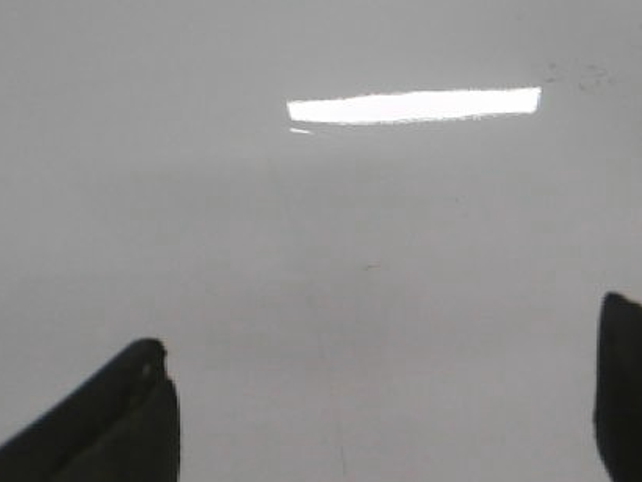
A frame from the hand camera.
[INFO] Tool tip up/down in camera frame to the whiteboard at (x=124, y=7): Up.
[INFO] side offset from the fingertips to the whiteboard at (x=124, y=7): 13 centimeters left.
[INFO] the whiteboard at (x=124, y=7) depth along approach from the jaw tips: 29 centimeters.
